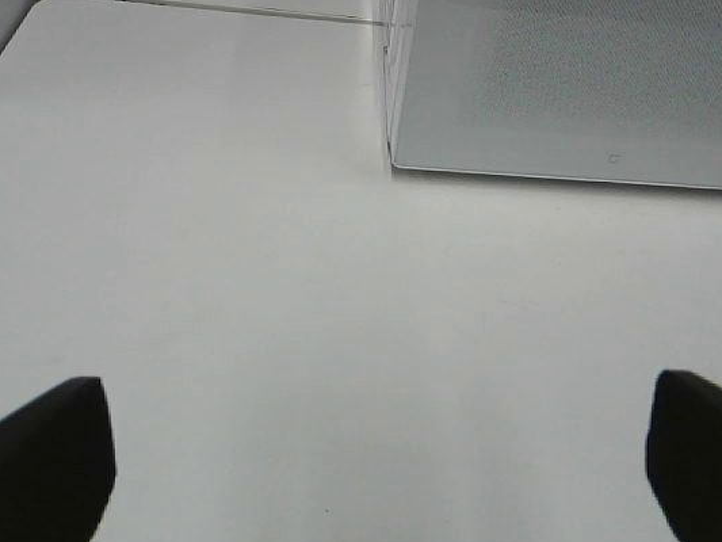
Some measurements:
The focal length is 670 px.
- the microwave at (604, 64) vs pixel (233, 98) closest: the microwave at (604, 64)
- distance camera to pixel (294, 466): 0.385 meters
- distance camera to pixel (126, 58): 0.638 meters
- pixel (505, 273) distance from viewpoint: 0.490 meters
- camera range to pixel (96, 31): 0.665 meters
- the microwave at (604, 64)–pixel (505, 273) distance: 0.162 meters
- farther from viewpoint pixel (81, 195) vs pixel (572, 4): pixel (81, 195)
